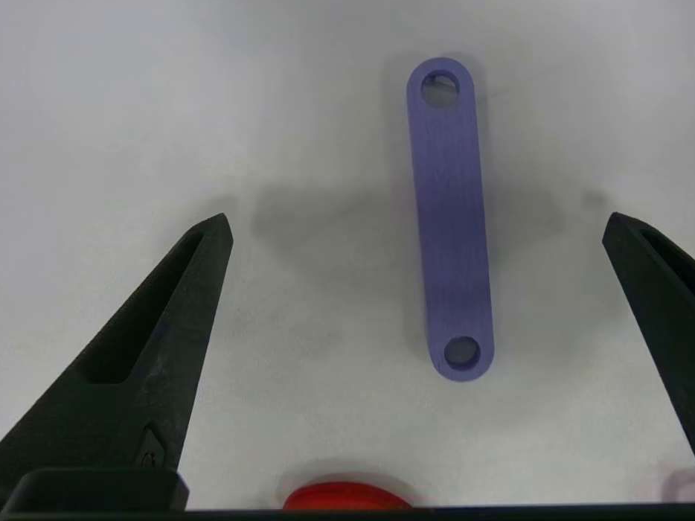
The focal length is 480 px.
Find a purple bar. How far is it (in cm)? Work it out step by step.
Pixel: (444, 136)
Edges: (437, 58), (464, 380)
Size in pixels = sqrt((464 - 437)^2 + (380 - 58)^2) = 323 px
Physical size ≈ 8.7 cm
Distance from the camera = focal length * physical size / size in pixels = 480 * 8.7 / 323 = 12.9 cm
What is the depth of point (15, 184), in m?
0.136
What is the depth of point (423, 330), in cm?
14.0
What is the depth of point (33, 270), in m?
0.139
